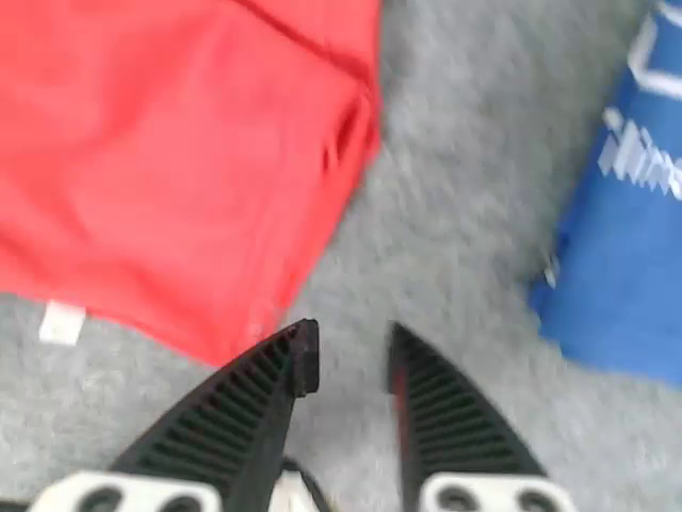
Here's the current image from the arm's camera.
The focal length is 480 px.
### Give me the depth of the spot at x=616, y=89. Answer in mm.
About 207mm

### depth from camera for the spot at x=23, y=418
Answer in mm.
About 262mm

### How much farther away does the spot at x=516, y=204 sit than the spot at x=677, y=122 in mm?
About 42mm

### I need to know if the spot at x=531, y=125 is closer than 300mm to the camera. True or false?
True

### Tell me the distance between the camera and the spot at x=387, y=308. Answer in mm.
About 243mm

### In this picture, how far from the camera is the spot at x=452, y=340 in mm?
About 249mm

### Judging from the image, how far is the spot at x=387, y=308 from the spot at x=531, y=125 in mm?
About 108mm

